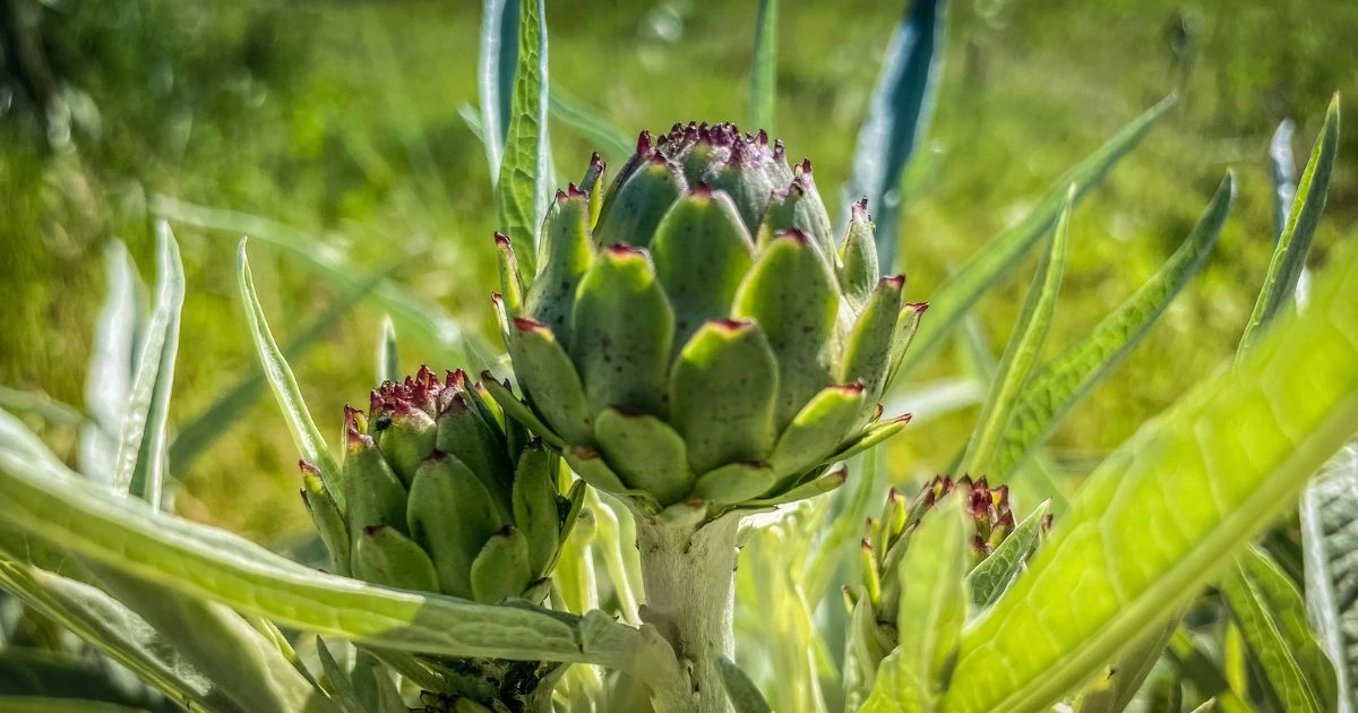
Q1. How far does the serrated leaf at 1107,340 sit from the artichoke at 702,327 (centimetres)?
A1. 14.5

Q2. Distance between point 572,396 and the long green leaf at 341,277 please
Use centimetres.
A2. 23.6

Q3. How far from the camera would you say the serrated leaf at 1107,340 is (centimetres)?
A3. 39.3

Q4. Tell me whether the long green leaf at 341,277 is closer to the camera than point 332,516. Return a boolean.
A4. false

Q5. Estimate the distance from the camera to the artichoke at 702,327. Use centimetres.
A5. 29.0

